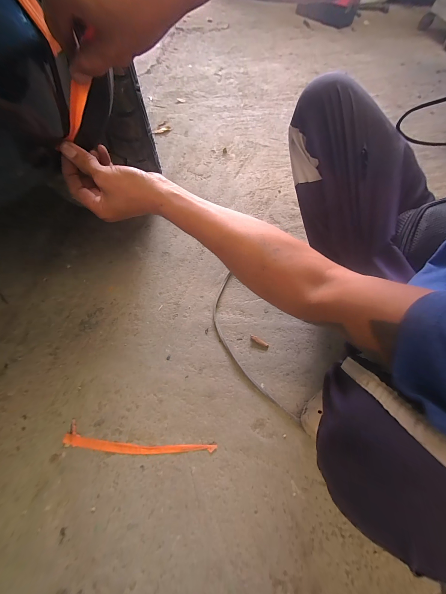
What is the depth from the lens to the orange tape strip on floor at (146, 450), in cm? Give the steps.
Edge pixels: (70, 428), (214, 451)
Physical size across the line of sight: about 32.0 cm
Apparent size = sqrt((214 - 70)^2 + (451 - 428)^2) = 146 px
Focal length: about 210 px
Distance = focal length * physical size / apparent size = 210 * 32.0 / 146 = 46.0 cm
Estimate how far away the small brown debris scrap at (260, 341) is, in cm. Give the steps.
Edge pixels: (250, 336), (268, 348)
Physical size across the line of sight: about 5.7 cm
Apparent size = sqrt((268 - 250)^2 + (348 - 336)^2) = 22 px
Distance = focal length * physical size / apparent size = 210 * 5.7 / 22 = 54.4 cm
